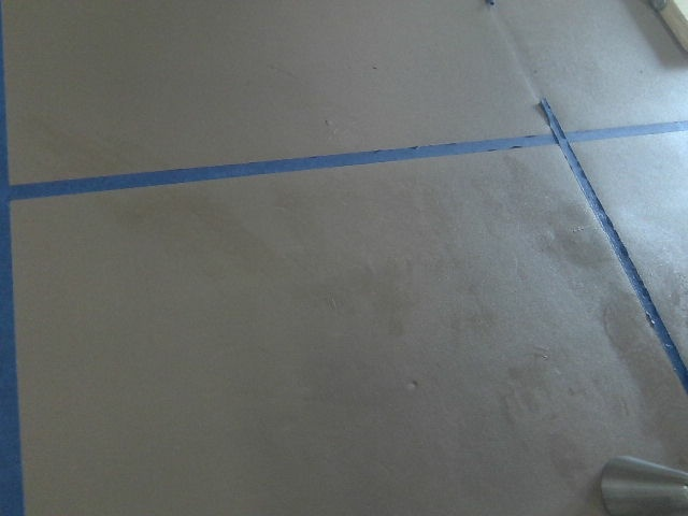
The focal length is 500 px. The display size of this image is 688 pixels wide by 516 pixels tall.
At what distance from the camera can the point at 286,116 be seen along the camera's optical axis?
352mm

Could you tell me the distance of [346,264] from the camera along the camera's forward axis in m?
0.316

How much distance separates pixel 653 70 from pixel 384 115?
30.1 centimetres

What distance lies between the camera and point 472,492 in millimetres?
276

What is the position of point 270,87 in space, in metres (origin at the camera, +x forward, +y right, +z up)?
(0.360, -0.053, 0.125)

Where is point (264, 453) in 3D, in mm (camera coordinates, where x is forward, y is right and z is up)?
(259, -41, -100)

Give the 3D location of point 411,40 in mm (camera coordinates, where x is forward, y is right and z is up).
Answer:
(418, 56, 184)

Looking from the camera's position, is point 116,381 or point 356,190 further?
point 356,190

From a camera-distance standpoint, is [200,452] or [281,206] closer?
[200,452]

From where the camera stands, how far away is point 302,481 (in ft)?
0.847

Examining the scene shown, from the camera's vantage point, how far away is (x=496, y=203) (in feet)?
1.200

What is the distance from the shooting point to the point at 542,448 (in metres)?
0.296

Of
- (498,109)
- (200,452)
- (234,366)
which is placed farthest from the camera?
(498,109)

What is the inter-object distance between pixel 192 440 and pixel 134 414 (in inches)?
1.26

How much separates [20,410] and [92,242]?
94mm

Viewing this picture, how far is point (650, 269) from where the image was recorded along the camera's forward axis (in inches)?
14.81

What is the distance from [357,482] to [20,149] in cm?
27.2

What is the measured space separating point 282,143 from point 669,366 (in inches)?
12.09

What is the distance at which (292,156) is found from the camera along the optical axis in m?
0.340

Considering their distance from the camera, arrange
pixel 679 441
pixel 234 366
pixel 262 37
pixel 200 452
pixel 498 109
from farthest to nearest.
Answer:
pixel 498 109 > pixel 262 37 > pixel 679 441 > pixel 234 366 > pixel 200 452

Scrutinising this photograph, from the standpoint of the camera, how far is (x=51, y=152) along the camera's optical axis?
0.982ft

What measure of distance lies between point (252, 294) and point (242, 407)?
0.065m

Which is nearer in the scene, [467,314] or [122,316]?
[122,316]
